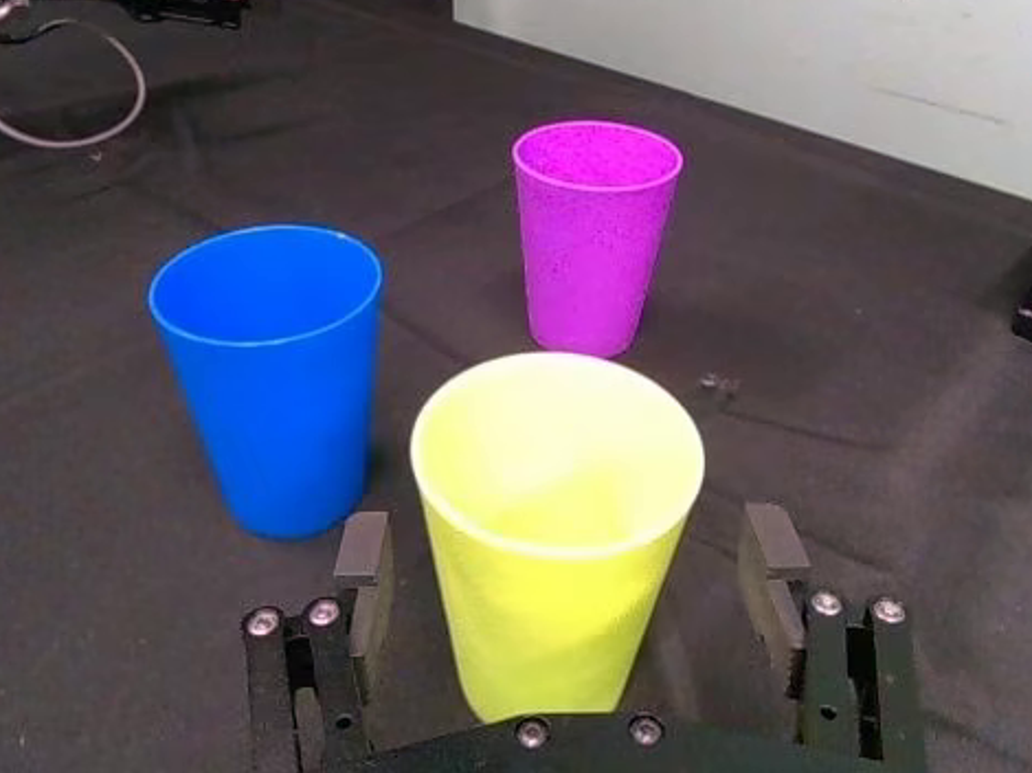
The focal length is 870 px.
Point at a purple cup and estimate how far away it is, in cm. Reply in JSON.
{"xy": [598, 293], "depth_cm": 32.5}
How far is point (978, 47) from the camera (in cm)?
71.3
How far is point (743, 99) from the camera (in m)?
0.890
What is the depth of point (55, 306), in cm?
37.0
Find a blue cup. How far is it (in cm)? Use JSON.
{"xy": [266, 312], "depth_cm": 28.0}
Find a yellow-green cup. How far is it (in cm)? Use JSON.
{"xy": [558, 462], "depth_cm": 22.4}
